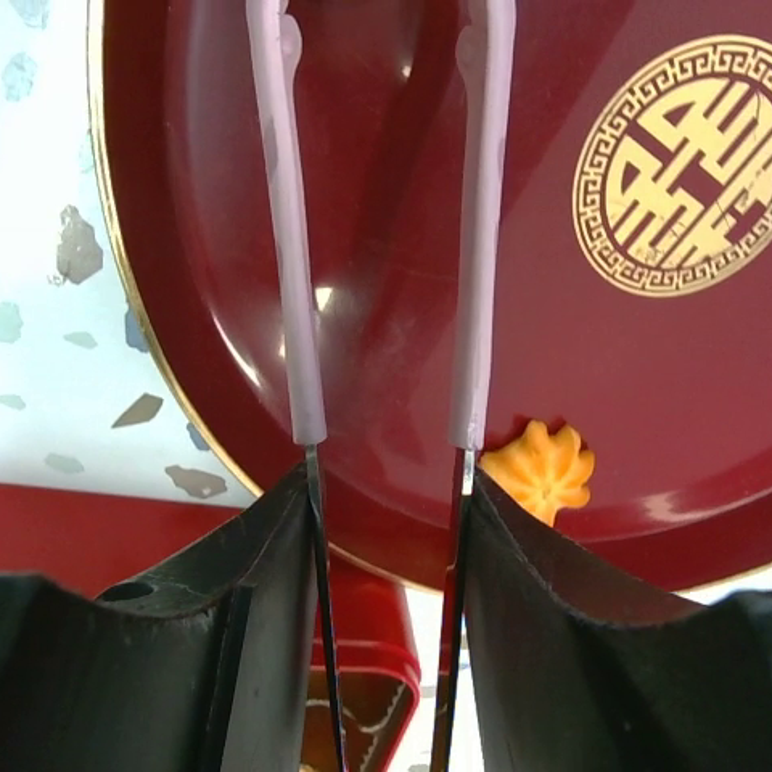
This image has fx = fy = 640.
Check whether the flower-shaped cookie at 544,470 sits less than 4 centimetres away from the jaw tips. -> no
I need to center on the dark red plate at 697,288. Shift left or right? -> right
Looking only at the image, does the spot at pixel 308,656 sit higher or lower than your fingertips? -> lower
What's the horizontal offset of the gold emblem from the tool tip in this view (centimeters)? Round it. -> 8 to the right
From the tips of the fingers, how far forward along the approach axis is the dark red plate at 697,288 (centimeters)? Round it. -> 7
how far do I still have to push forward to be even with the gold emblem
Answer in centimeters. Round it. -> 8
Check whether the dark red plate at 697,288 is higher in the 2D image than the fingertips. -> yes
